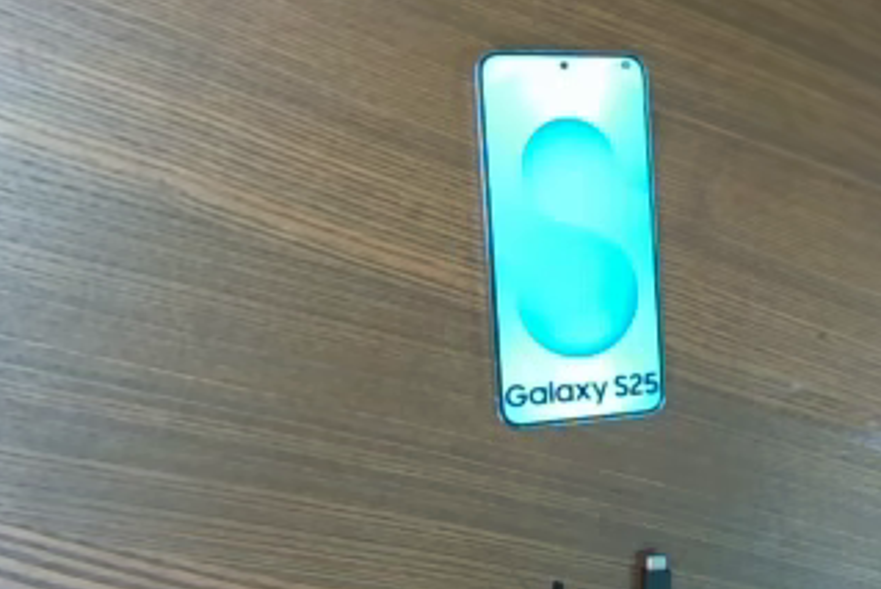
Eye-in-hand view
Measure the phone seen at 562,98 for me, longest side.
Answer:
0.145 m
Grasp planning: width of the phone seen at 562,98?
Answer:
0.068 m
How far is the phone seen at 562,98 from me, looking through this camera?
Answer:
0.352 m
